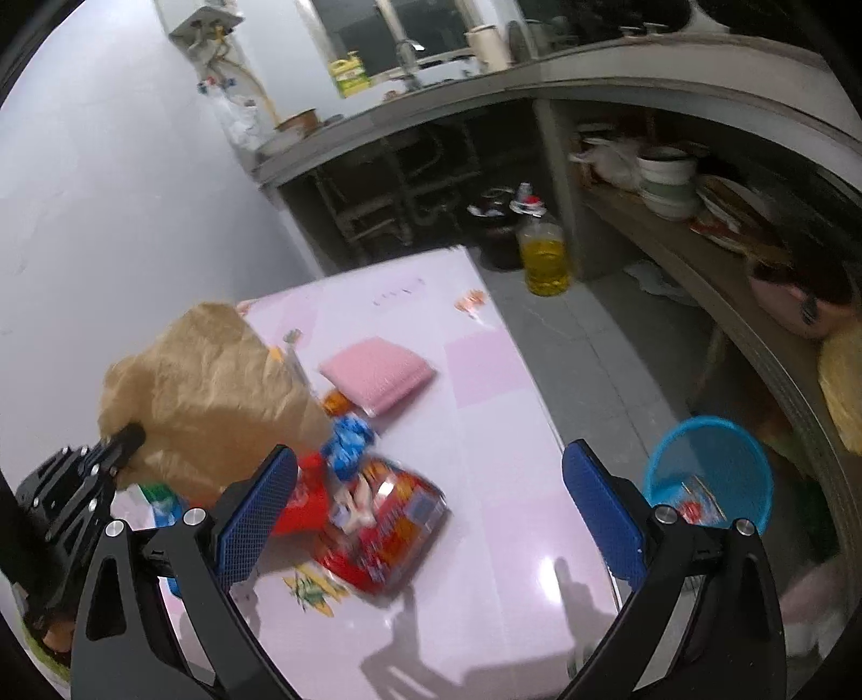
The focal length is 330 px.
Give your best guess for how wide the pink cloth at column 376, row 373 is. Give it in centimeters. 8.1 cm or so.
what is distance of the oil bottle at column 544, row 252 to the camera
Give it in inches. Depth: 41.2 in.
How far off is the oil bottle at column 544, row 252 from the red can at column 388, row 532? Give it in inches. About 41.9 in, straight-line.
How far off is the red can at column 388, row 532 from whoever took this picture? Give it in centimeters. 18.8 cm from the camera.
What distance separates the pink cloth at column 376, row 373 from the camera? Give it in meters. It's roughly 0.329 m from the lens.
